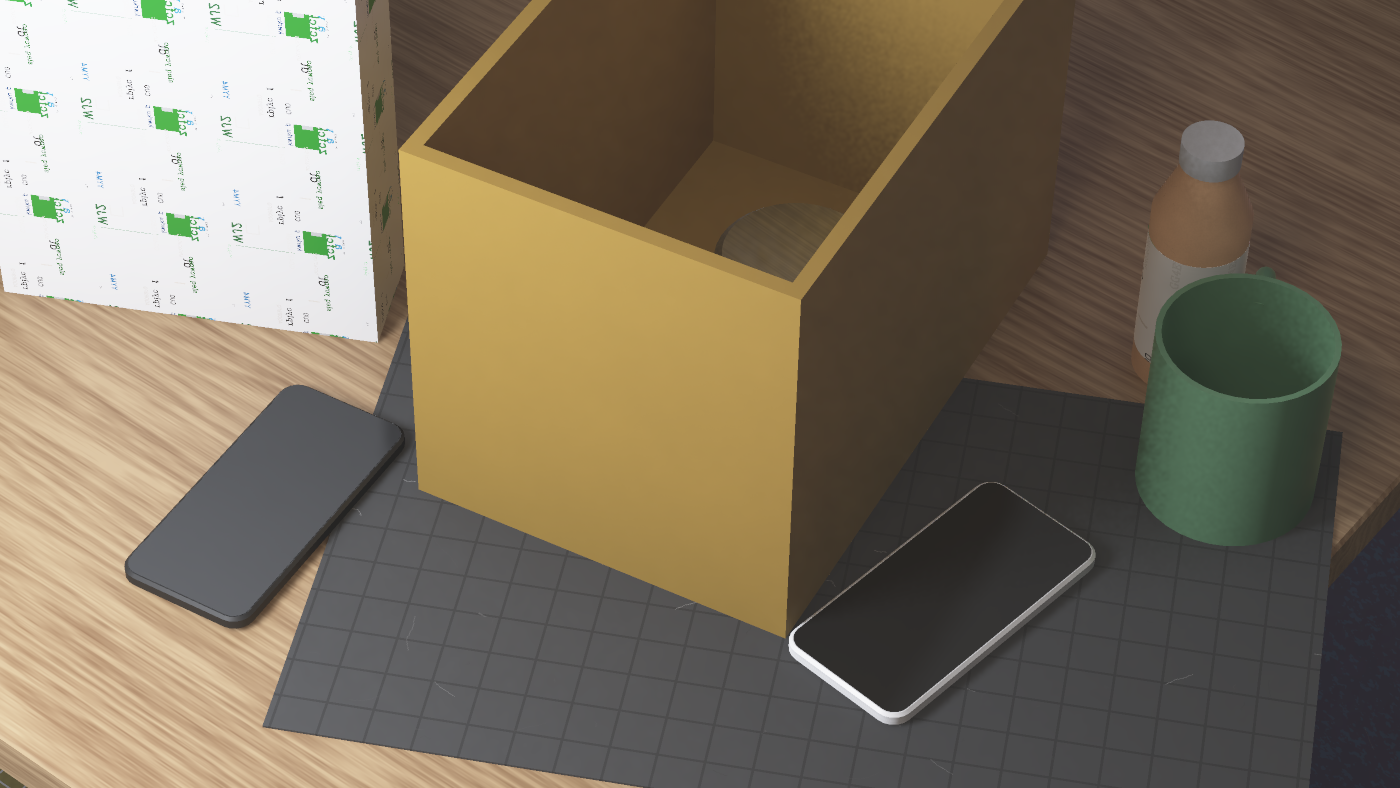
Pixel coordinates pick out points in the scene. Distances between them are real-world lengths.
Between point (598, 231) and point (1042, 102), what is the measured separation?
30.0cm

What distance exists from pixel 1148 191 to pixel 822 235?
0.197 m

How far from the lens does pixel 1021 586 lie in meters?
1.747

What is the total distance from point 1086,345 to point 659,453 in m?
0.288

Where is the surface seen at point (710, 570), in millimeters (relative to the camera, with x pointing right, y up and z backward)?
(5, -82, -1727)

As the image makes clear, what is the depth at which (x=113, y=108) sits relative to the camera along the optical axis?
5.862 feet

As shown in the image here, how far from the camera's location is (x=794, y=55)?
1.905 metres

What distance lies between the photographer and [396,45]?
2034 millimetres

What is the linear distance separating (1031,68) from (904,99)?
0.127m

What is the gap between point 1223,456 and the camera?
5.696 ft

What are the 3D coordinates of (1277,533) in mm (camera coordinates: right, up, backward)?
(278, -67, -1780)

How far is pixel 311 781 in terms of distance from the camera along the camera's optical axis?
5.483 feet

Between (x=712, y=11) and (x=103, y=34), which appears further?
(x=712, y=11)

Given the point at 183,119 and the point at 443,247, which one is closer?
the point at 443,247

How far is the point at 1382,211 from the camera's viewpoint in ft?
6.396

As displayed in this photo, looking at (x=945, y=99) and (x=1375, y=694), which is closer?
(x=945, y=99)

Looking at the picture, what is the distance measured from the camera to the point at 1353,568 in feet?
7.923
